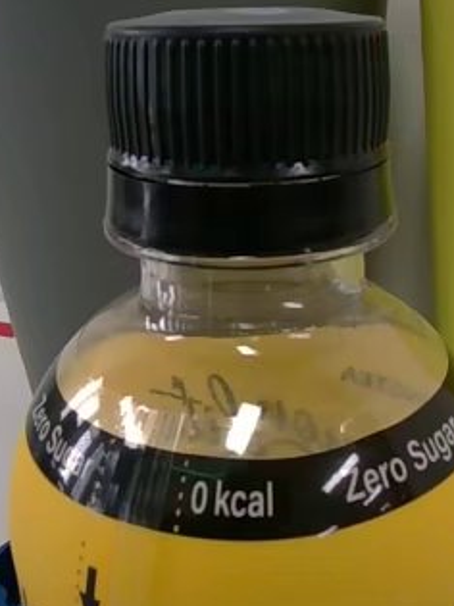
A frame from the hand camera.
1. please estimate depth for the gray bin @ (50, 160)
The gray bin @ (50, 160) has a depth from the camera of 27 centimeters.
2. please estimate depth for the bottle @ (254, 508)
The bottle @ (254, 508) has a depth from the camera of 8 centimeters.
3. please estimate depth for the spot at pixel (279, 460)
The spot at pixel (279, 460) has a depth from the camera of 8 centimeters.
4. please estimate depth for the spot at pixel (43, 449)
The spot at pixel (43, 449) has a depth from the camera of 9 centimeters.
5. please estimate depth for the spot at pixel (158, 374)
The spot at pixel (158, 374) has a depth from the camera of 9 centimeters.
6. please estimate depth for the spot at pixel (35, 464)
The spot at pixel (35, 464) has a depth from the camera of 9 centimeters.
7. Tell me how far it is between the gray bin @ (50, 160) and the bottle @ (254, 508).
The distance separating the gray bin @ (50, 160) and the bottle @ (254, 508) is roughly 22 centimeters.
